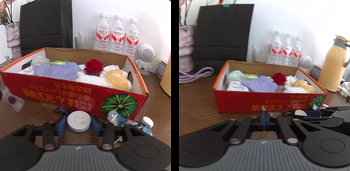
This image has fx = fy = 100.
[request] Farther one, the point at column 48, row 48 or the red box located at column 57, row 92?
[reply] point at column 48, row 48
[request] what depth is the white disc located at column 79, row 123 at
Measure in millimetres. A rough figure will do. Digits only.
[reply] 151
[request] Distance of the point at column 45, row 20 from camera < 140 millimetres?
[reply] no
[request] How far off is the point at column 0, row 128 from whoever took this picture (millimetres)? A rough figure will do. Digits only.
[reply] 123
